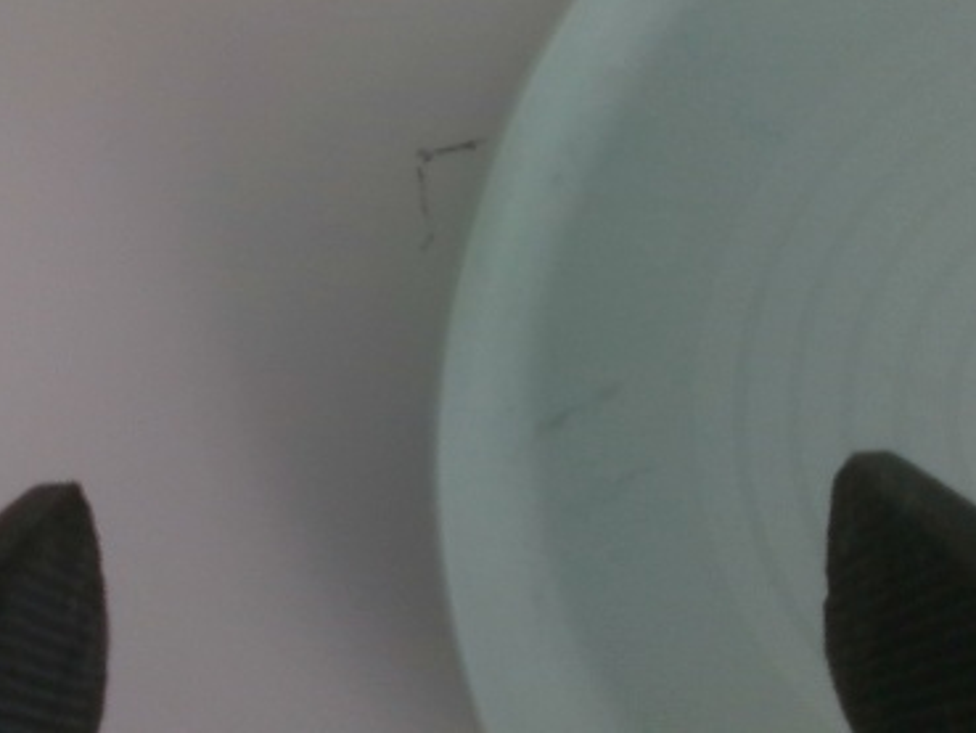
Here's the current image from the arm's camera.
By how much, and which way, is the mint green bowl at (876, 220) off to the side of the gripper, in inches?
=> 2.4 in to the right
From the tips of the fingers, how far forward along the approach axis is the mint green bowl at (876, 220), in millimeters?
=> Approx. 63 mm
